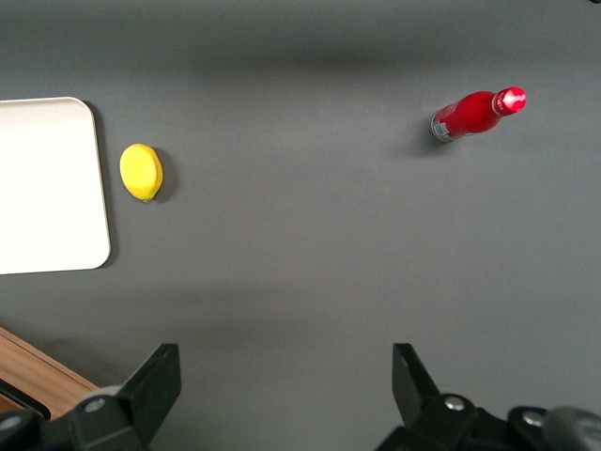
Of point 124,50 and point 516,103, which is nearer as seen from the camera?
point 516,103

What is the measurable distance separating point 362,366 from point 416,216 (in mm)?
274

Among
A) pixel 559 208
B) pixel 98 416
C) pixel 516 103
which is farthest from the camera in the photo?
pixel 559 208

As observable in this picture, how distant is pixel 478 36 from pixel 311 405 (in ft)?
2.193

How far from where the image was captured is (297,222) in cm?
58.9

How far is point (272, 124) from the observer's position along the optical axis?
0.569m

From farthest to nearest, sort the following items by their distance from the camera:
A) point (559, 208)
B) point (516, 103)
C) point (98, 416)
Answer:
point (559, 208) → point (516, 103) → point (98, 416)

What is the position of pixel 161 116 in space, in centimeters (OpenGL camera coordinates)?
(-22.3, 17.0, -56.3)

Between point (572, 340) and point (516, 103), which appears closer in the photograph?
point (516, 103)

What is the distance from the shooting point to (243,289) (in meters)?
0.601

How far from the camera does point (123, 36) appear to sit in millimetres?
547

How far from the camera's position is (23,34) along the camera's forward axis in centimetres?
54.3

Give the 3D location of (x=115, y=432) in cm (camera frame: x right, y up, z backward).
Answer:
(-4.7, -5.2, -9.0)

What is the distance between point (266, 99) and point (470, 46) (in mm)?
331

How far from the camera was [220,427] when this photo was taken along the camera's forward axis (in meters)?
0.632

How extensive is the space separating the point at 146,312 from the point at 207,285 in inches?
4.42

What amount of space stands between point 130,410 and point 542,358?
28.63 inches

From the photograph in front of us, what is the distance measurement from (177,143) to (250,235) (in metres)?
0.185

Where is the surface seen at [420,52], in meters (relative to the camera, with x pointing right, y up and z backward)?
(0.180, 0.271, -0.561)

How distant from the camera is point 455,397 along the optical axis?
0.097 metres

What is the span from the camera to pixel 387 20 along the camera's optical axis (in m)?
0.554

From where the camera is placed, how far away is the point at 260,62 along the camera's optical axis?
0.557 meters

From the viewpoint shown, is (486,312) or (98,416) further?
(486,312)
